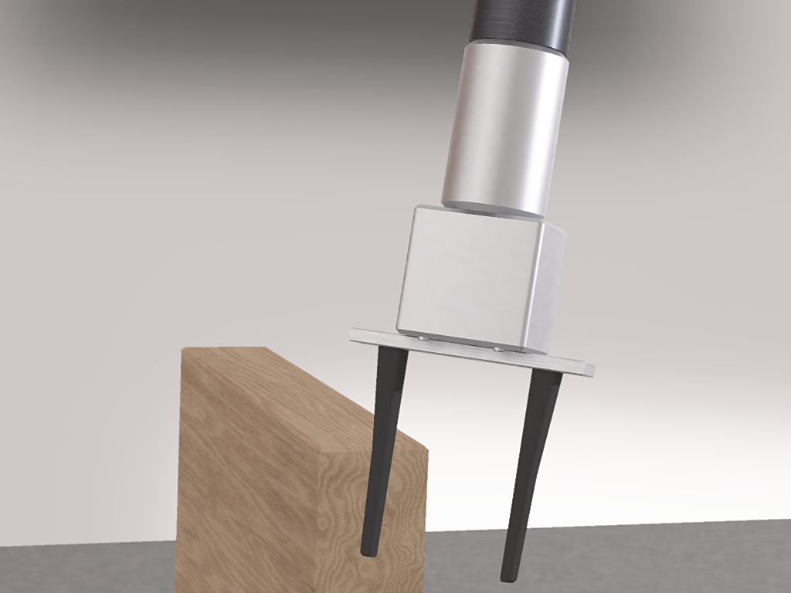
Question: Can you see whether the spot at pixel (529,185) or the spot at pixel (485,531) is farther from the camera?
Answer: spot at pixel (485,531)

Question: What is the direct line distance between the spot at pixel (485,11) and the spot at pixel (256,402) in meters? A rough figure will do.
Answer: 1.4

Question: Give me the direct distance from the spot at pixel (529,185) to the spot at pixel (485,531). Give it in meters. A rough figure will do.
Answer: 5.0

Question: Of the spot at pixel (245,377) and the spot at pixel (485,11), is the latter farther from the camera? True or false?
Answer: false

Question: Which one is farther, camera-wise: the spot at pixel (412,584) or the spot at pixel (477,318)?
Answer: spot at pixel (412,584)

Question: For this image, determine the depth of the spot at pixel (256,402). Give it in meters. A rough figure will do.
Answer: 2.2

Question: dist the spot at pixel (412,584) to the spot at pixel (477,318) in meters? A rough figure will do.
Answer: 1.2

